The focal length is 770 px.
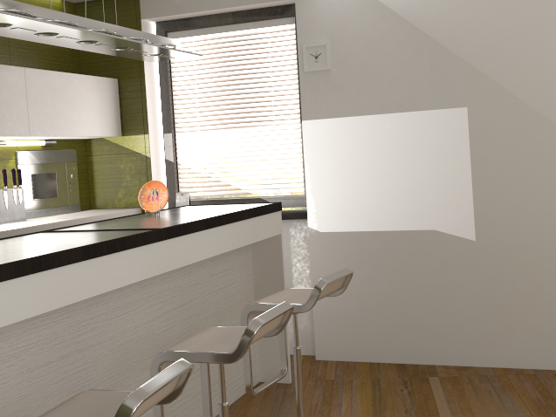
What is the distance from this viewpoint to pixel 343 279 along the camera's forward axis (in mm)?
3801

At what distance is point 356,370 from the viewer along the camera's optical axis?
5030 mm

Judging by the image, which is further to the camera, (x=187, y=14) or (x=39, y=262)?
(x=187, y=14)

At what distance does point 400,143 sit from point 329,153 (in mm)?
480

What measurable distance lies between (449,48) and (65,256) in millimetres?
3008

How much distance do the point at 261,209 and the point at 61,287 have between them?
6.16 feet

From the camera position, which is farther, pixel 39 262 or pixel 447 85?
pixel 447 85

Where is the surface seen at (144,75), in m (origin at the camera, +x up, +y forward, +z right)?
(0.99, 5.74, -0.99)

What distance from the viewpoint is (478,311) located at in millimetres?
4909

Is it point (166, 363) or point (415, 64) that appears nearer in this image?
point (166, 363)

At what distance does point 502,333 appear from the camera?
192 inches

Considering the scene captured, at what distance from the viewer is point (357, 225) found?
514cm

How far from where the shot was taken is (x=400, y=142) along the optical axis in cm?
499

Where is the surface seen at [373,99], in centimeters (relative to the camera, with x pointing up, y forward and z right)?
(71, 503, 62)

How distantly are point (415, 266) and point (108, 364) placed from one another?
236 cm

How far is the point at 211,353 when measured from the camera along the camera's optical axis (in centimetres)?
276

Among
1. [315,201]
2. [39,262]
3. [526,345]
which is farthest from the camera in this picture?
[315,201]

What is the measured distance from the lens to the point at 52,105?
507 cm

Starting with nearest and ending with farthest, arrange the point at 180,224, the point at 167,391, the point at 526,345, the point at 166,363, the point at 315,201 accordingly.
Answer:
the point at 167,391, the point at 166,363, the point at 180,224, the point at 526,345, the point at 315,201

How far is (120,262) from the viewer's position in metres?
3.08

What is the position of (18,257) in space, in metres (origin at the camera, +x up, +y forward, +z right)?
(-0.17, 2.65, -0.89)

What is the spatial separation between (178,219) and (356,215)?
1.60 metres

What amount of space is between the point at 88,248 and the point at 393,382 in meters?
2.49
